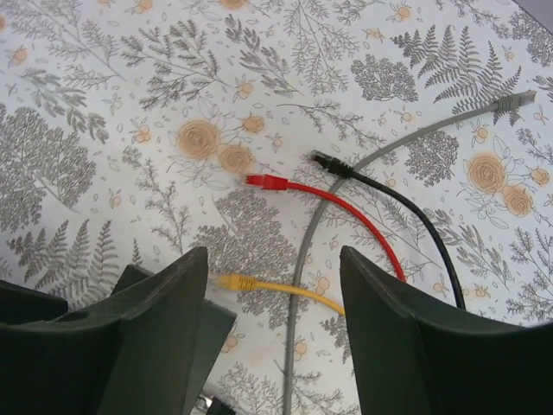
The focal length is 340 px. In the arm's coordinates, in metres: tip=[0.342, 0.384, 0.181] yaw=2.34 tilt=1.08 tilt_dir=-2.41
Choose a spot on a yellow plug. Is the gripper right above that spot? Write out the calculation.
Yellow plug: at (235, 282)
Spot straight below the gripper: (264, 269)
Offset right in the picture ~ -0.025 m
Offset up in the picture ~ -0.012 m
Picture right, in the arm's axes = (cos(yaw), sin(yaw)) = (cos(2.34), sin(2.34)) = (-0.696, 0.718)
Picture up, in the arm's axes = (-sin(yaw), cos(yaw)) = (-0.718, -0.696)
Move = offset right * picture right + offset up * picture up = -0.025 * (-0.696, 0.718) + (-0.012) * (-0.718, -0.696) = (0.026, -0.010) m
Goal = tip + move = (0.342, 0.384) + (0.026, -0.010) = (0.368, 0.374) m
Length of the move = sqrt(0.026**2 + (-0.010)**2) = 0.028 m
Lined up (within 0.02 m)? 0.028 >= 0.02, so no
